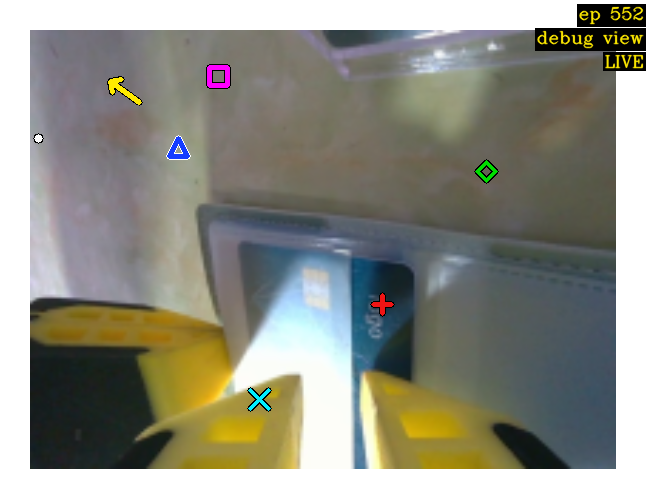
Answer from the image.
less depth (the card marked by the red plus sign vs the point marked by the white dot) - the card marked by the red plus sign
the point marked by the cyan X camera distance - 7.5cm
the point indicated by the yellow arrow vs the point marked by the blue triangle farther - the point indicated by the yellow arrow
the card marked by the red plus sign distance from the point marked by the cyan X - 3.6cm
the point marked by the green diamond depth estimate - 7.2cm
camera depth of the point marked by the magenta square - 11.5cm
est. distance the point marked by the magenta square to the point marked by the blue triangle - 3.7cm
